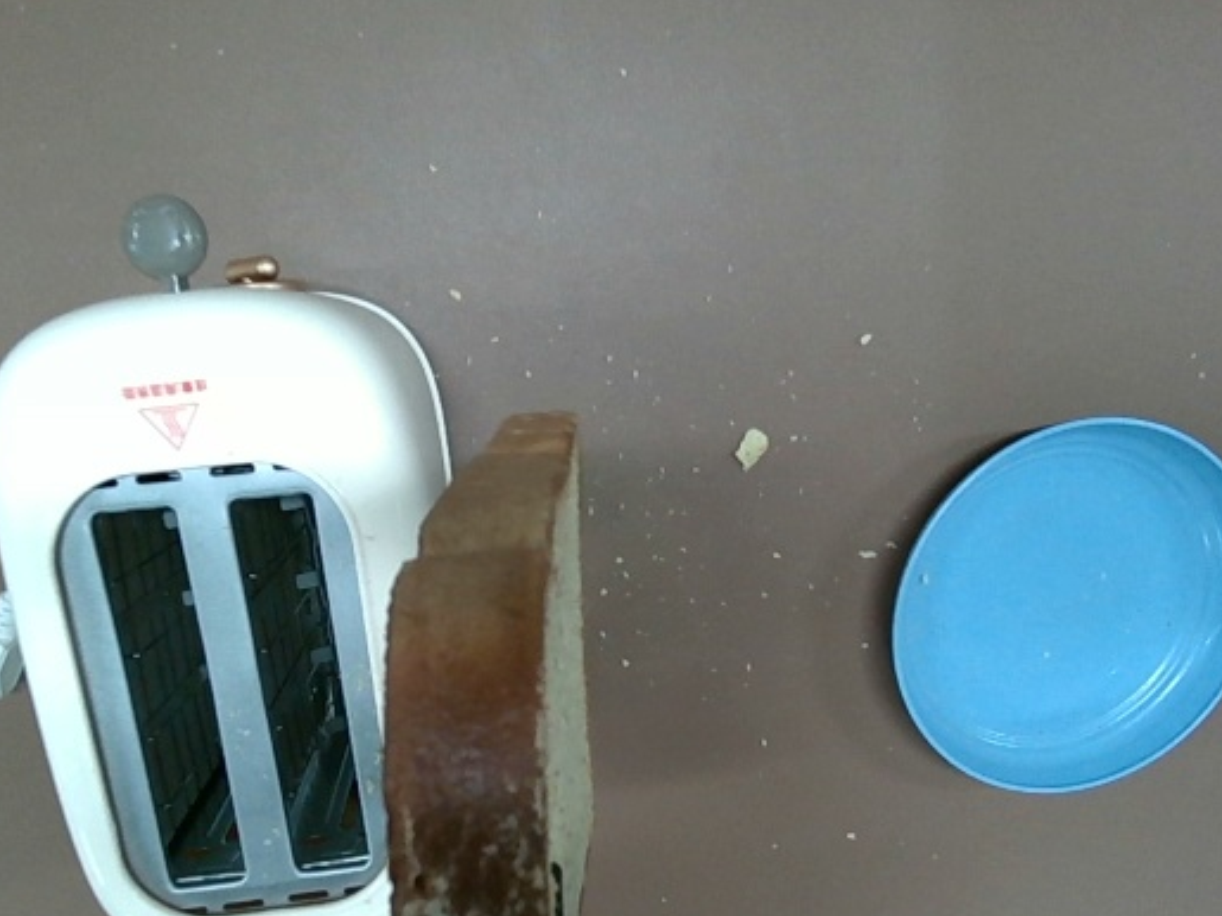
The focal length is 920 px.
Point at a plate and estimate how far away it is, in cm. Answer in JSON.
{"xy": [1083, 594], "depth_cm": 48.1}
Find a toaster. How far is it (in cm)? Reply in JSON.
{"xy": [219, 461], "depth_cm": 27.2}
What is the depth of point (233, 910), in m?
0.313
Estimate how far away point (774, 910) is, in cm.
51.7
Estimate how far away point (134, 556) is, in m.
0.300
